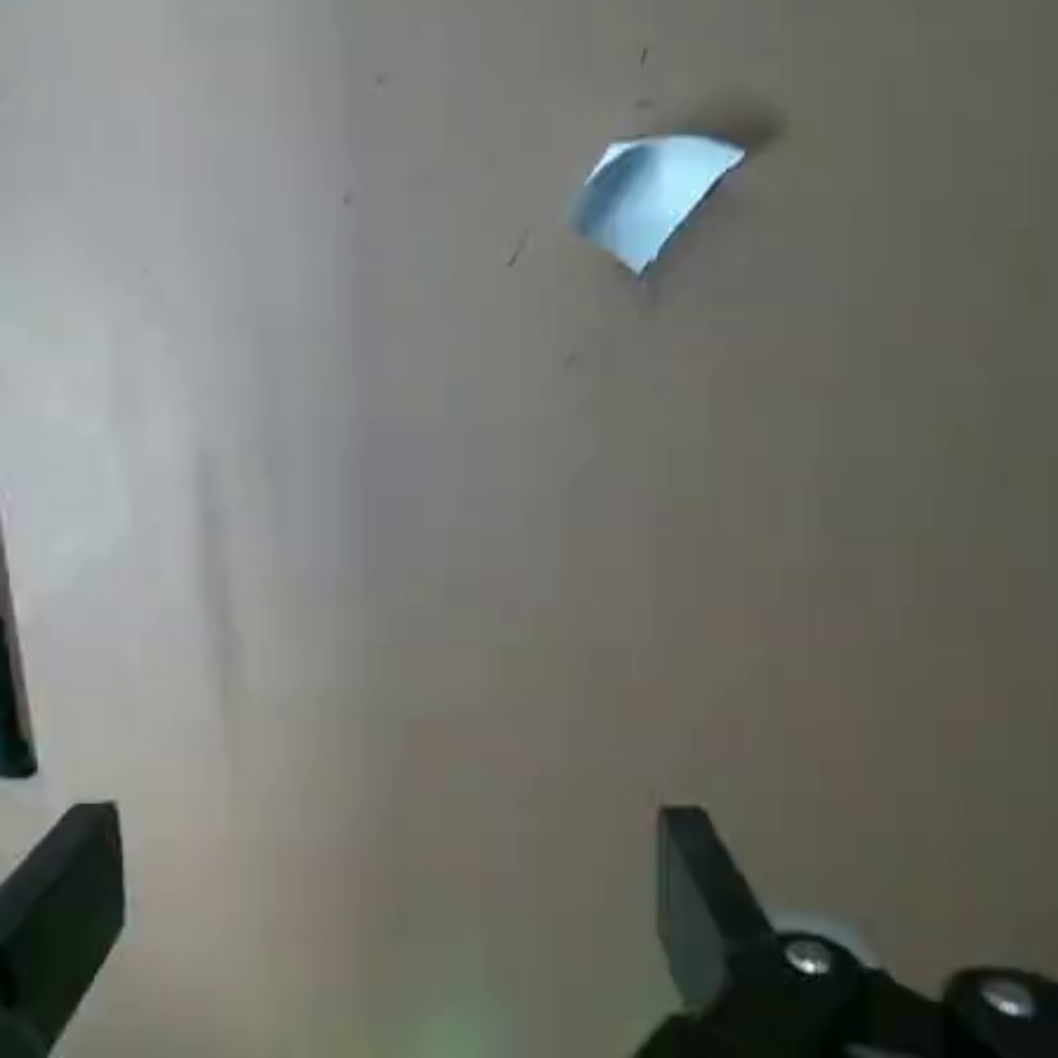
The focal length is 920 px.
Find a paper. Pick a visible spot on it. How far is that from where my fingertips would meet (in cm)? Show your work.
Where the fingertips would meet: at (396, 816), depth ≈ 15.6 cm
Paper: at (644, 184), depth ≈ 41.2 cm
Forward = object depth − fingertip depth = 41.2 − 15.6 = 25.6 cm
Right of the fingertips ≈ 9.8 cm
Down from the fingertips ≈ -19.6 cm
Total distance = √(forward² + right² + down²) = √(25.6² + 9.8² + (-19.6)²) = 33.7 cm
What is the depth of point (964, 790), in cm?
47.9
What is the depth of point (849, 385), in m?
0.426
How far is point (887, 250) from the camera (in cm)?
40.5
